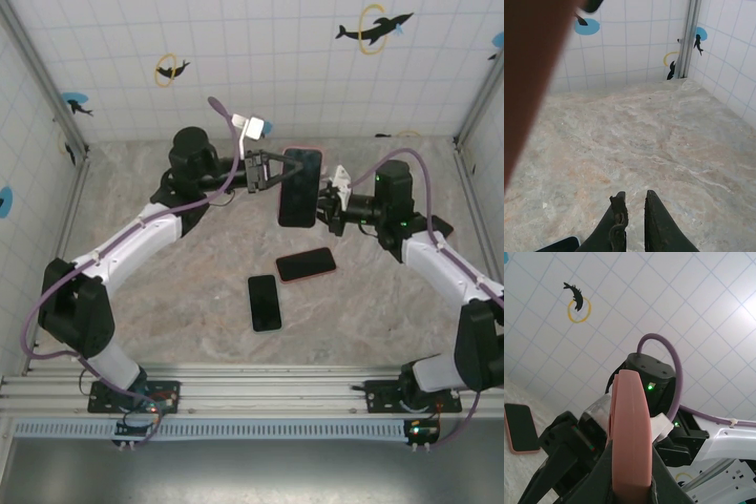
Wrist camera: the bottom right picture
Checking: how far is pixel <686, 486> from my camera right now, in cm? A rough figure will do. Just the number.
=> 77
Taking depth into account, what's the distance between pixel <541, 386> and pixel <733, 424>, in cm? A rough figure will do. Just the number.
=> 60
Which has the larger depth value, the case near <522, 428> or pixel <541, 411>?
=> pixel <541, 411>
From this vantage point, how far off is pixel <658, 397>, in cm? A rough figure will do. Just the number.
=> 24
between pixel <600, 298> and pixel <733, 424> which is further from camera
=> pixel <600, 298>
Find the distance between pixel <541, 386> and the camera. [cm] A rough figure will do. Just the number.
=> 70
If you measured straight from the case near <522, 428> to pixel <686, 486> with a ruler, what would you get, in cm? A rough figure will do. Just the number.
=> 62
